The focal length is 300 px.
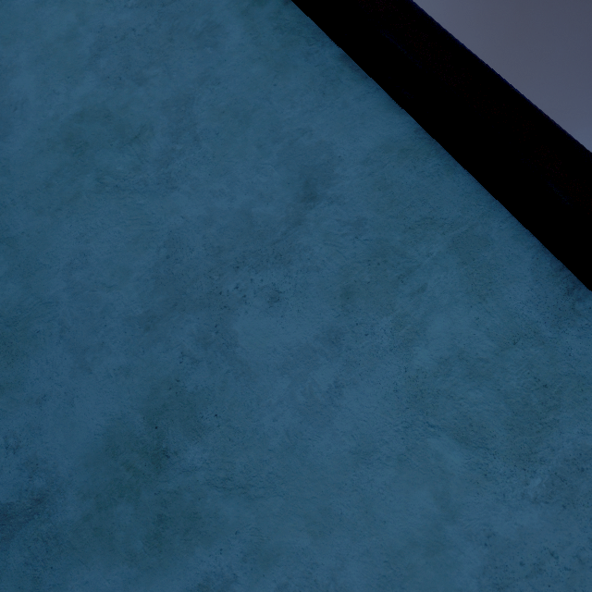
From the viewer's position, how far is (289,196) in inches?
44.3

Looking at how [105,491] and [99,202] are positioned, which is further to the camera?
[99,202]

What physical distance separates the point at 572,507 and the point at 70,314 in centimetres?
176

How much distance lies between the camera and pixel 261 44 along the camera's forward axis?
1.27 meters

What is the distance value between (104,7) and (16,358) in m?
1.64

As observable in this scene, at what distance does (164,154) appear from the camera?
1222 mm

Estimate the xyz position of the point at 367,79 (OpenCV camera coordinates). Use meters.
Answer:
(0.29, -0.87, 1.18)

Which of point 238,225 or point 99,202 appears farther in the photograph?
point 99,202

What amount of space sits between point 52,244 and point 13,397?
594mm

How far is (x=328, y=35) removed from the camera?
1.24 m

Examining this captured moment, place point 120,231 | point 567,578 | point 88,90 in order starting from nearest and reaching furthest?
1. point 567,578
2. point 120,231
3. point 88,90

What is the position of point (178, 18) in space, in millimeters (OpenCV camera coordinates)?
(-538, -1268, 1351)

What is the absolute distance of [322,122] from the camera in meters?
1.17

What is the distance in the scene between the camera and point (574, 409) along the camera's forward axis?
891mm

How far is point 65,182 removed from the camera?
125 cm

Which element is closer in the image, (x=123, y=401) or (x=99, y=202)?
(x=123, y=401)

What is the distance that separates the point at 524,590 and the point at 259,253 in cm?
127

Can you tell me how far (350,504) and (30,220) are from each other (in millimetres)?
1624

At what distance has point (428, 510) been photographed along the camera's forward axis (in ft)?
2.90

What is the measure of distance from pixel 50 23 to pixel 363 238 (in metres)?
1.85

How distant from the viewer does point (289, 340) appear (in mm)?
1022

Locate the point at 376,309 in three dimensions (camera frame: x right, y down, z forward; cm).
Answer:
(27, 5, 101)

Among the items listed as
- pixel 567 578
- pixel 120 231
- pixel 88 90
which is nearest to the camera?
pixel 567 578
